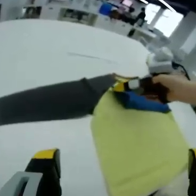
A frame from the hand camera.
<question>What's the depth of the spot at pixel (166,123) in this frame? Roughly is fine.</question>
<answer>Approximately 370 mm</answer>
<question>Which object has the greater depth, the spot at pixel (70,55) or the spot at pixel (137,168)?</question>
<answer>The spot at pixel (70,55)</answer>
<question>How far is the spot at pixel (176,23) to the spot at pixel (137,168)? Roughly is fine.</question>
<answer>Approximately 5781 mm</answer>
